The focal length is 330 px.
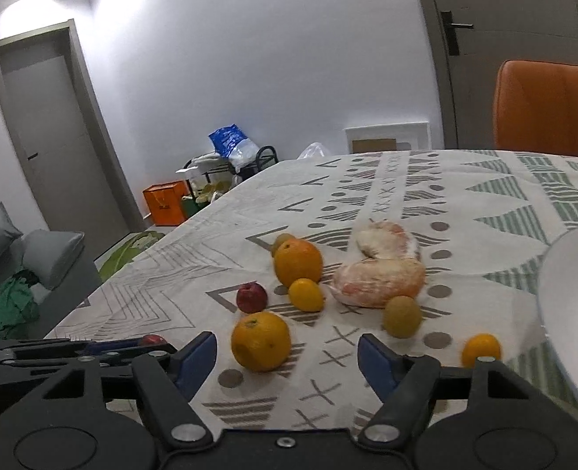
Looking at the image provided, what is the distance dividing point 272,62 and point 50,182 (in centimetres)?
181.5

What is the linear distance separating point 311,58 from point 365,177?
4.737ft

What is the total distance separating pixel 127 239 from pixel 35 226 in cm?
84.2

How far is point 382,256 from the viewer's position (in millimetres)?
258

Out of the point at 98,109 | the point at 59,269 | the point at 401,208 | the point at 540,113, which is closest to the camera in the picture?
the point at 401,208

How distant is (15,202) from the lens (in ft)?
5.66

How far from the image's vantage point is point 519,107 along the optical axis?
1.749 ft

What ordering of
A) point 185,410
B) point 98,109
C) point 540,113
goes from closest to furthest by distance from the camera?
point 185,410, point 540,113, point 98,109

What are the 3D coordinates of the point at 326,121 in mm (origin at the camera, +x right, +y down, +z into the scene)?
(206, -633, 1745)

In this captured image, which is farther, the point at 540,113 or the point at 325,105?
the point at 325,105

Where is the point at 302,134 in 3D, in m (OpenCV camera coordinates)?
(0.080, -0.581, 1.847)

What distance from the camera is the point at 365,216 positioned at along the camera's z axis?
1.078 feet

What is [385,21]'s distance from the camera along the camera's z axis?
132.7 cm

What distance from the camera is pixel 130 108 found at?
2303 millimetres

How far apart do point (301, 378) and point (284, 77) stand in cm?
181.7

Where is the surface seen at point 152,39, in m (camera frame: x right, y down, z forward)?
(-0.959, -1.412, 1.891)

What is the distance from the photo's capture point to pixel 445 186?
0.36m

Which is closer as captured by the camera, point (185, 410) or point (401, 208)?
point (185, 410)

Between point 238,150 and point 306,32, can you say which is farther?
point 238,150

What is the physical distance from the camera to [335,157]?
1.860 ft

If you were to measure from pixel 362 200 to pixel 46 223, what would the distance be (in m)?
2.47

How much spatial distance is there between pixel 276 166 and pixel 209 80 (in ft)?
5.36

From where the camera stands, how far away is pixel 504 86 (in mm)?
545
